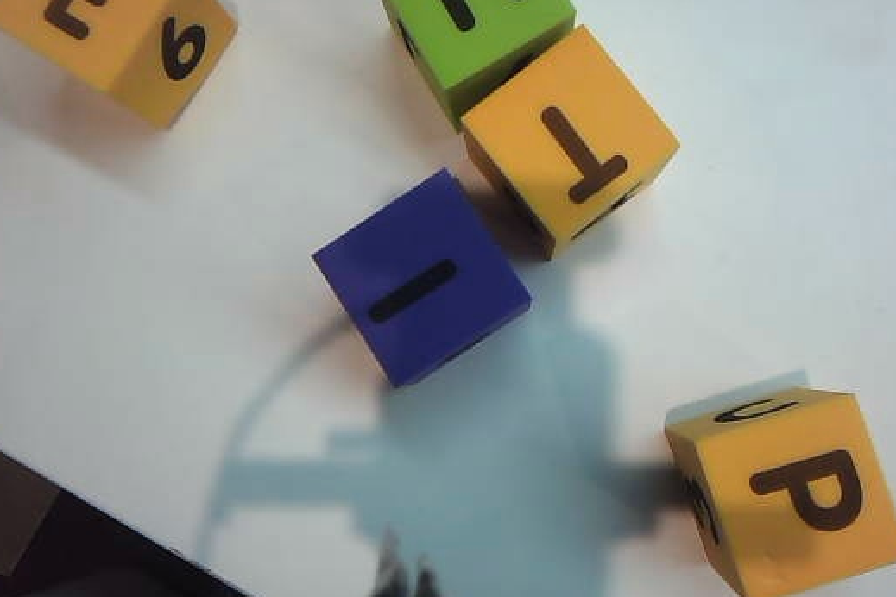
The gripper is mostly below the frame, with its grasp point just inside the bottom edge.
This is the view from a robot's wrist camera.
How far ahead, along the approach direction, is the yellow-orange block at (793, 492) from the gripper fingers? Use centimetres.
10.7
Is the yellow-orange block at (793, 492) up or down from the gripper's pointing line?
down
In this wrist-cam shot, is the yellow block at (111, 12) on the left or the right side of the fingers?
left
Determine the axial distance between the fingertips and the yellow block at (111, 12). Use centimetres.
20.0
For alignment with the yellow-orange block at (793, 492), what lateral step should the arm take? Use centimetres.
9.9 right
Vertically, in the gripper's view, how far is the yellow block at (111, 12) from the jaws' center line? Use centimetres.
2.3 up
